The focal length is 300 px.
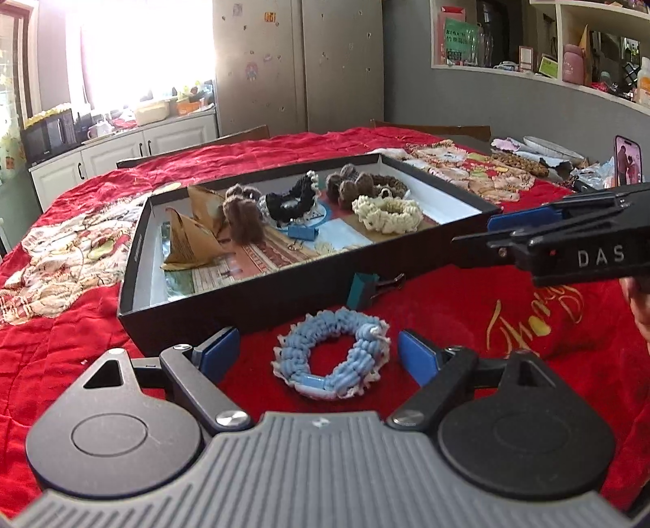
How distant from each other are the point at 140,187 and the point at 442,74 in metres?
1.36

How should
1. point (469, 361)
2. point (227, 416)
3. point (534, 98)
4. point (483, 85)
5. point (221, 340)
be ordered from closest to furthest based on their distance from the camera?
point (227, 416), point (469, 361), point (221, 340), point (534, 98), point (483, 85)

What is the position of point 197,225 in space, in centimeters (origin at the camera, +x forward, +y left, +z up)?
(23.9, 10.5, 2.8)

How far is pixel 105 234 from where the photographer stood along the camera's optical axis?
1.056 ft

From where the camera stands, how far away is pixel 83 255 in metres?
0.29

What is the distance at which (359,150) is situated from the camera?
57.1 centimetres

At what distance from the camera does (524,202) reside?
0.37 meters

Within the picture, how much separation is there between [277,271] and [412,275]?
4.31 inches

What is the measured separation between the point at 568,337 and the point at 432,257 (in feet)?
0.42

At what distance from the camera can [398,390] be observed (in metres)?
0.15

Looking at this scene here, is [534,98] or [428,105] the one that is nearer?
[534,98]

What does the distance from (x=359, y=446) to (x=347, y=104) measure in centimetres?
168.8

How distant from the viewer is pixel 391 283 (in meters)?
0.22

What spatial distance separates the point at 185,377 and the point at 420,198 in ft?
1.08

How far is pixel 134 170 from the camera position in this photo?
546 mm

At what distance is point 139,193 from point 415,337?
0.49m

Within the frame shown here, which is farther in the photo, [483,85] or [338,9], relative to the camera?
[338,9]

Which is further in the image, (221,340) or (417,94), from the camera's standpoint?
(417,94)

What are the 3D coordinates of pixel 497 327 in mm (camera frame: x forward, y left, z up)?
(180, -121, -48)

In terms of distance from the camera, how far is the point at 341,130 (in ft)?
5.08

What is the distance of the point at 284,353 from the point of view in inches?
6.37

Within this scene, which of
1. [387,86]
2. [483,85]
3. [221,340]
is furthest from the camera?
[387,86]

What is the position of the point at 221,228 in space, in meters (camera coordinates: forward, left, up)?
(0.297, 0.103, 0.030)
